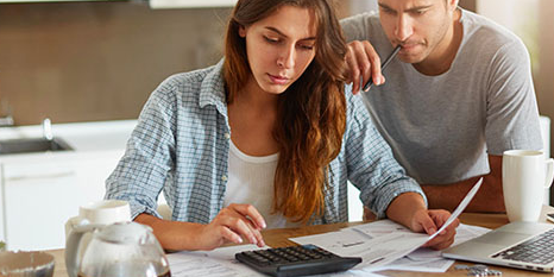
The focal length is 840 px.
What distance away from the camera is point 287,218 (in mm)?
1992

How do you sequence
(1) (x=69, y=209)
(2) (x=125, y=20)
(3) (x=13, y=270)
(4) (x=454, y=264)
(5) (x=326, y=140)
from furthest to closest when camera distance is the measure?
(2) (x=125, y=20) → (1) (x=69, y=209) → (5) (x=326, y=140) → (4) (x=454, y=264) → (3) (x=13, y=270)

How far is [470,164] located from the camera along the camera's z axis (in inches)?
88.4

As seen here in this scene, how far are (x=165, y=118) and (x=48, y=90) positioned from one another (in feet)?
6.61

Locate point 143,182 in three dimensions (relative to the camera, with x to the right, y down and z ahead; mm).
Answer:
(-279, 92, 1756)

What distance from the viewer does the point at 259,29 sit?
184 centimetres

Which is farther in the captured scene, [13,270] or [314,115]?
[314,115]

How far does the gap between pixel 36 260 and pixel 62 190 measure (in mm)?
1922

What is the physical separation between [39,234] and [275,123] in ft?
5.00

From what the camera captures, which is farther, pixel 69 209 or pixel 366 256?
pixel 69 209

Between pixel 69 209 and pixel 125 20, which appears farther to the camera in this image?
pixel 125 20

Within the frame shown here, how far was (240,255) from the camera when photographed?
151 centimetres

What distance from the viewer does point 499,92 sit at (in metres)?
2.13

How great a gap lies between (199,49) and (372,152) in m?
2.05

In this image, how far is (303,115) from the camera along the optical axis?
2.01 meters

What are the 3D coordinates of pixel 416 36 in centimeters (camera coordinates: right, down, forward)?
(35, -26, 210)

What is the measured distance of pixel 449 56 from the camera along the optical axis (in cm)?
225

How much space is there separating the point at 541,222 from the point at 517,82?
458 millimetres

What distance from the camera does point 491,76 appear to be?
216 centimetres

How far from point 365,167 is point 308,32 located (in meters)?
0.38

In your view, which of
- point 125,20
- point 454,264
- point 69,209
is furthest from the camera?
point 125,20

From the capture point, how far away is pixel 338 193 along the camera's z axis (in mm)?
2062

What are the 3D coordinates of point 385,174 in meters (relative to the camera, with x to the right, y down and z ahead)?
(0.26, 0.08, 1.97)
